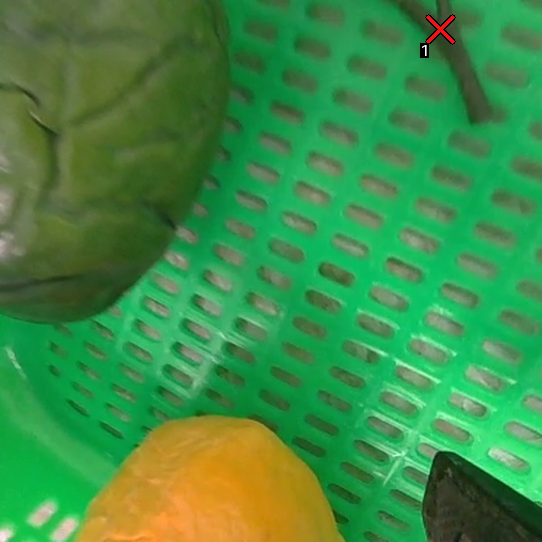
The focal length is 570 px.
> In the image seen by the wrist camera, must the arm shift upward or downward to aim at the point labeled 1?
Shift up.
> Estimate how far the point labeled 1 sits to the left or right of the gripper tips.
Probably 4.3 cm right.
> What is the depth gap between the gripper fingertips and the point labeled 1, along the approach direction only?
Around 4.0 cm forward.
